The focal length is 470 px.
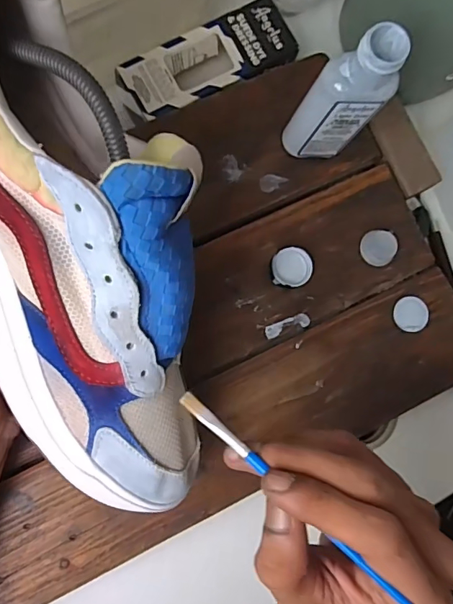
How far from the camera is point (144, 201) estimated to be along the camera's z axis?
0.600ft

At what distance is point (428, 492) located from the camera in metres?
0.405

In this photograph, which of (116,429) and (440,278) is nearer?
(116,429)

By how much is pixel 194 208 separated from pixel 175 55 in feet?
0.445

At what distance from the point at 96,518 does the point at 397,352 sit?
0.254 meters

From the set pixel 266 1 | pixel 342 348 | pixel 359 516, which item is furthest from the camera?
pixel 266 1

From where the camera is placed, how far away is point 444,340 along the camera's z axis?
381 mm

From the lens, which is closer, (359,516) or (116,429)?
(359,516)

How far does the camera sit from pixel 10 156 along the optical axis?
192mm

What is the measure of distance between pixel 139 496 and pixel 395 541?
13.5 centimetres

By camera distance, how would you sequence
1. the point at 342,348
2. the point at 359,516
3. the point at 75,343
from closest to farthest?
the point at 359,516, the point at 75,343, the point at 342,348

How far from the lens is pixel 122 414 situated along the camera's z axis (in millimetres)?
231

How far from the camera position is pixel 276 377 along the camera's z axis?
352mm

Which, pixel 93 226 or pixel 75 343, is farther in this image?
pixel 75 343

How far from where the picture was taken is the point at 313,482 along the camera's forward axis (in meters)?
0.191

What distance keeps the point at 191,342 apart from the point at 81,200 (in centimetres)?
17.5

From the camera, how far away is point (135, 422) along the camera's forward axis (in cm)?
23.6

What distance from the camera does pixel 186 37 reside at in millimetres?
394

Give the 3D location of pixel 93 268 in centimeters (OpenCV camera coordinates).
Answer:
(-5.9, -1.4, 20.2)

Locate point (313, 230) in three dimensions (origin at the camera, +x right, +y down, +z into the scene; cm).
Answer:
(6.4, -5.3, 37.6)

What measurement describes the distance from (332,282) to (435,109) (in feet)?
0.679

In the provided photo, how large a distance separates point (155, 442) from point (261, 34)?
0.336 m

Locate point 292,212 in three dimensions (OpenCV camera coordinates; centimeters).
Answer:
(4.7, -6.5, 37.2)
